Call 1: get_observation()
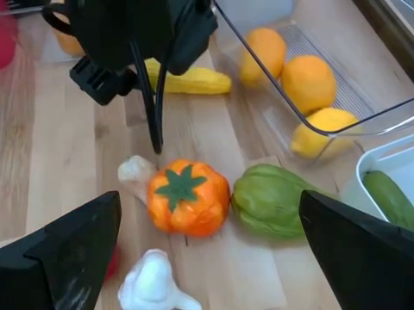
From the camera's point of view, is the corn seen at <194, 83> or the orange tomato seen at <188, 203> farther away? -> Probably the corn.
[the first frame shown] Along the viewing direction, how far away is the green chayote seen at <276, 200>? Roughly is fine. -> About 248 mm from the camera.
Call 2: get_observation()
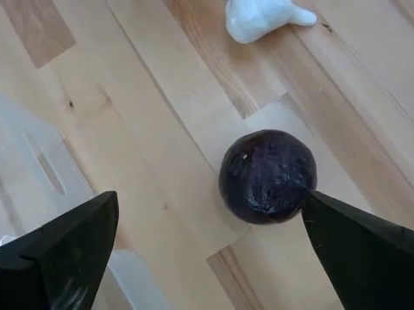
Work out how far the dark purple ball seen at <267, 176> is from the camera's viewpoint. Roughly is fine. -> Looks like 178 mm.
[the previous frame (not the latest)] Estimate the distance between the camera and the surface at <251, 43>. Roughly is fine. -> Roughly 336 mm from the viewpoint.
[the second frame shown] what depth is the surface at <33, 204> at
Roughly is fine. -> Its depth is about 237 mm.
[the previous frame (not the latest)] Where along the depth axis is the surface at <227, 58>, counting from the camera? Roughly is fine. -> It's about 403 mm away.
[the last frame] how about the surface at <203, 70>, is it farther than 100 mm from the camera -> Yes.
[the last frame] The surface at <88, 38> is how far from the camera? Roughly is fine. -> About 254 mm.
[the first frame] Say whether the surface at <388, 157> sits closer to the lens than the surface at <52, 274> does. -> No.
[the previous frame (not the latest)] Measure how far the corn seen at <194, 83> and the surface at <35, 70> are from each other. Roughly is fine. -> About 268 mm, straight-line.
